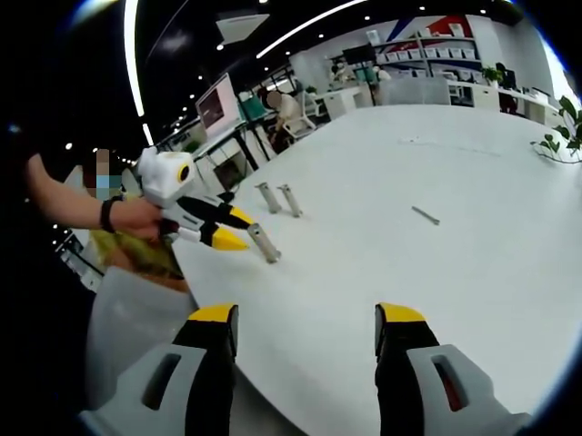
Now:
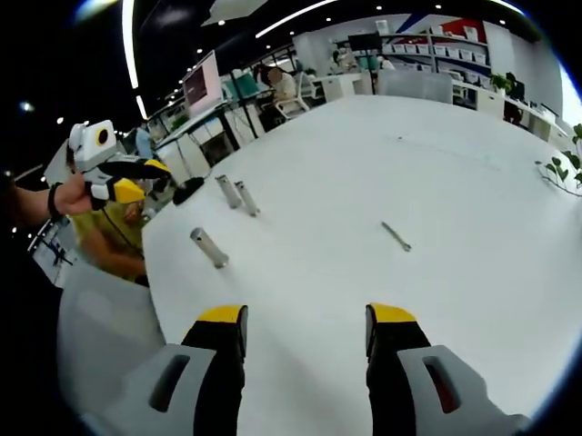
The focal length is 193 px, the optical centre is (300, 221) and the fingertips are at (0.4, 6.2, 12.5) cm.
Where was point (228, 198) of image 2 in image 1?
[269, 204]
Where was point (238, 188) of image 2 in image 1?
[283, 191]
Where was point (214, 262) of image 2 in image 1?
[266, 257]
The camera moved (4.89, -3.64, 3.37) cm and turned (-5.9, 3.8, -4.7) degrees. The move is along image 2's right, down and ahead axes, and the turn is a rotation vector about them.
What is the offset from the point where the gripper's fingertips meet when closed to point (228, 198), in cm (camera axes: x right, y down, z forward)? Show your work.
Match in image 1: (269, 204)
Lens distortion: too large to triangulate
Depth ≈ 33.2 cm
Right of the camera ≈ -13.1 cm
Down from the camera ≈ -4.2 cm
Offset = (right, down, depth) - fingertips = (-13.1, -4.2, 33.2) - (0.4, 6.2, 12.5) = (-13.5, -10.4, 20.7) cm
Between the fingers? no
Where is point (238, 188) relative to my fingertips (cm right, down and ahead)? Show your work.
Match in image 1: (283, 191)
Lens distortion: too large to triangulate
Depth ≈ 27.3 cm
Right of the camera ≈ -9.2 cm
Down from the camera ≈ -4.9 cm
Offset = (right, down, depth) - fingertips = (-9.2, -4.9, 27.3) - (0.4, 6.2, 12.5) = (-9.6, -11.1, 14.8) cm
Between the fingers? no
